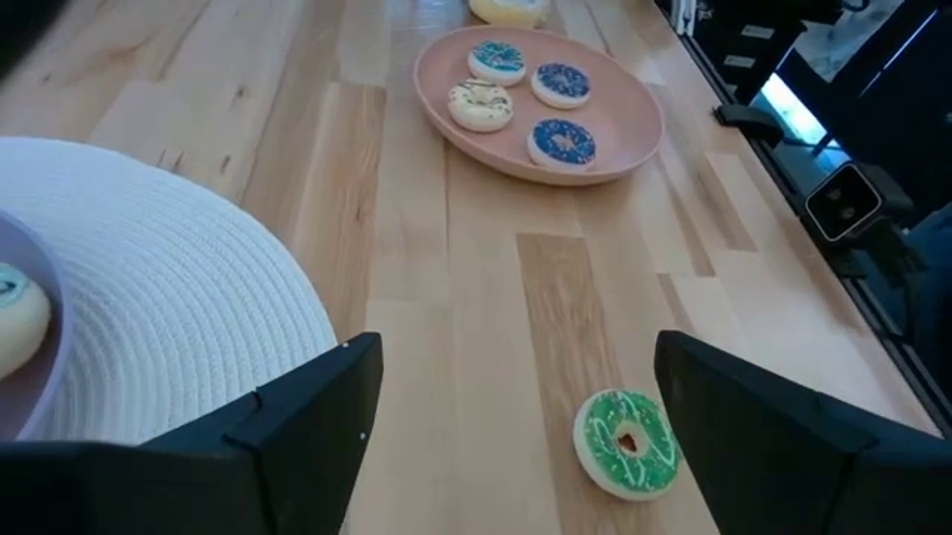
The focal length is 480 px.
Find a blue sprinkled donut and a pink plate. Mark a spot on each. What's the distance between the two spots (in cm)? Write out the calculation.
Blue sprinkled donut: at (560, 138), depth ≈ 33.7 cm
Pink plate: at (619, 113), depth ≈ 39.4 cm
Gap in the image plane ≈ 6.9 cm
Depth gap = 39.4 − 33.7 = 5.7 cm
Distance = √(gap in the image plane² + depth gap²) = √(6.9² + 5.7²) = 8.9 cm
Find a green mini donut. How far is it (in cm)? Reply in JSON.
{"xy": [619, 415], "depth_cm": 21.7}
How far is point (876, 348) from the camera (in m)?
0.30
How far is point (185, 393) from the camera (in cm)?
20.0
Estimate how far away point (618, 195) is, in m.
0.34
